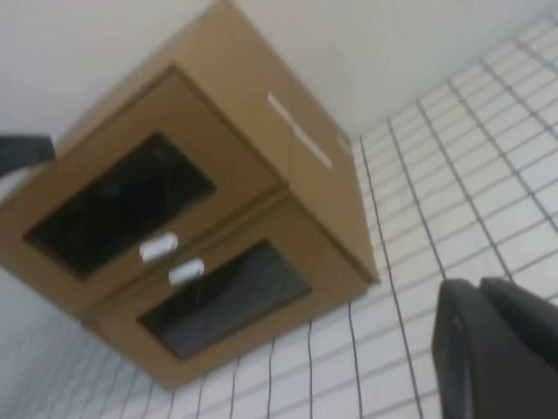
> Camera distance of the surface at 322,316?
I'd say 52.0 cm.
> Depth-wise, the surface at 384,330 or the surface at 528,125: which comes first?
That's the surface at 384,330.
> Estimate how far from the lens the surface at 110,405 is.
Close to 68.1 cm.
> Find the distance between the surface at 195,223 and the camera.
That's 46.0 cm.
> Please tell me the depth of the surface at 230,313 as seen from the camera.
Estimated at 52.3 cm.
